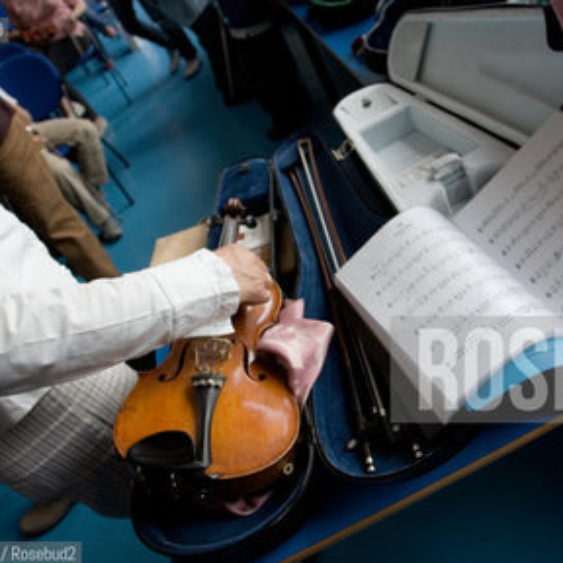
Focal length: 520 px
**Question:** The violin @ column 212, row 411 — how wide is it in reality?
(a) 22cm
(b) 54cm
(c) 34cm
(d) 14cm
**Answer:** a

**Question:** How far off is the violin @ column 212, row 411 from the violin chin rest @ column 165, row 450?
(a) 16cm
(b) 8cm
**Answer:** b

